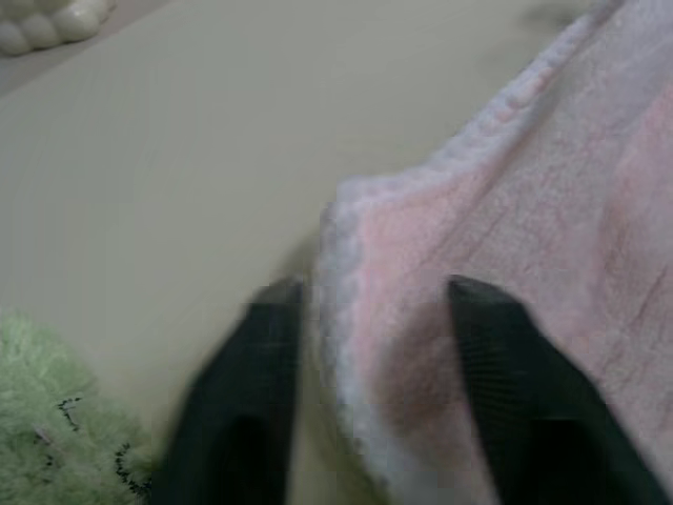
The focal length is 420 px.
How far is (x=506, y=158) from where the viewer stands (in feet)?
0.419

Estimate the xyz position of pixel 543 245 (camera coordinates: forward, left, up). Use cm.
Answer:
(11.0, -5.5, 0.2)

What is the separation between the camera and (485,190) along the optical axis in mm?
123

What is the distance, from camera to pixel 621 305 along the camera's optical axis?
0.106 meters

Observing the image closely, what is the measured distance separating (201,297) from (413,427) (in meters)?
0.088

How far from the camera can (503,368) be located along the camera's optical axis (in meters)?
0.070

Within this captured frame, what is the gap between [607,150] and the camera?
0.121 meters

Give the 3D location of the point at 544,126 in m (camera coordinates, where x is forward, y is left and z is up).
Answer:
(0.125, -0.063, 0.039)

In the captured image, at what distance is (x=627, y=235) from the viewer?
0.113 m

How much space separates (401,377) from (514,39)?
189mm

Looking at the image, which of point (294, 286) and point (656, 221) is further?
point (656, 221)

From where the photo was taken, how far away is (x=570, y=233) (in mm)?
111

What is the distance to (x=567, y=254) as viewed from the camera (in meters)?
0.109

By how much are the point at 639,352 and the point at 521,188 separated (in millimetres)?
50

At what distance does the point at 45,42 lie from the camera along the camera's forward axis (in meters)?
0.353

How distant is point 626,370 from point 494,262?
0.128 feet

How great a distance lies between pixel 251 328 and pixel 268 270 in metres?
0.058

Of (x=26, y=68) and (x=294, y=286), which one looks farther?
(x=26, y=68)

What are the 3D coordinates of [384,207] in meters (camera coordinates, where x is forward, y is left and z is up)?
(0.113, -0.013, 0.013)

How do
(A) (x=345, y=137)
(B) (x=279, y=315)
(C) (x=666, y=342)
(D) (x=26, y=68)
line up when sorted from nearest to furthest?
1. (B) (x=279, y=315)
2. (C) (x=666, y=342)
3. (A) (x=345, y=137)
4. (D) (x=26, y=68)

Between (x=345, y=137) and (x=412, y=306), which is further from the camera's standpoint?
(x=345, y=137)

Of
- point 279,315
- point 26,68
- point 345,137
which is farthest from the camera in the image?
point 26,68

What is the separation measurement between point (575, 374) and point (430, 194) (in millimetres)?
65
